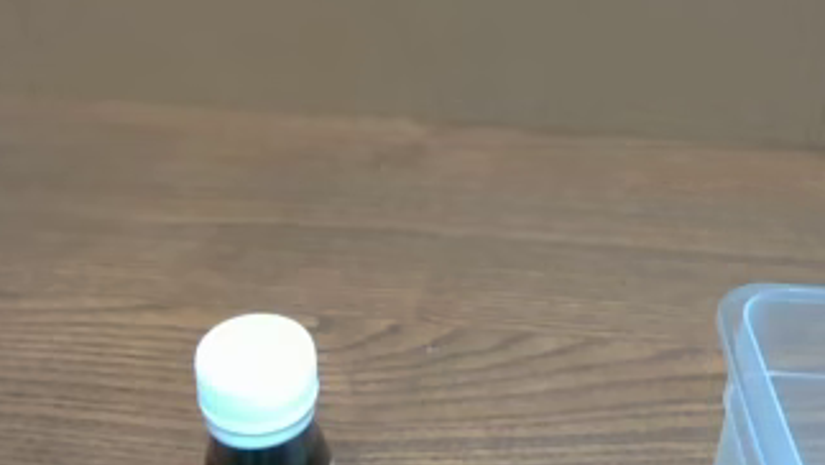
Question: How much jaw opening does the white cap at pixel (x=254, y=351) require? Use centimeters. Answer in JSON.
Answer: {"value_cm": 2.9}

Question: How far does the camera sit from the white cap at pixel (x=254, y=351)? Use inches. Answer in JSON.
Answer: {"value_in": 8.2}

